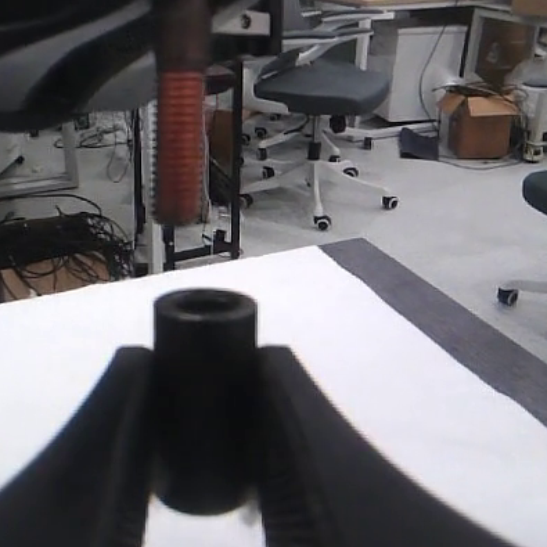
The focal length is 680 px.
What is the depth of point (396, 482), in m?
0.077
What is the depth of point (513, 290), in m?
2.141
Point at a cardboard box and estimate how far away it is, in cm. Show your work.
Position in the image: (481, 122)
Edges: (474, 158), (480, 97)
Size in the image = √((480 - 474)² + (158 - 97)²) = 61 px
Actual size ≈ 29.4 cm
Depth = focal length × actual size / size in the image = 680 × 29.4 / 61 = 327.7 cm
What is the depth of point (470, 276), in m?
2.309
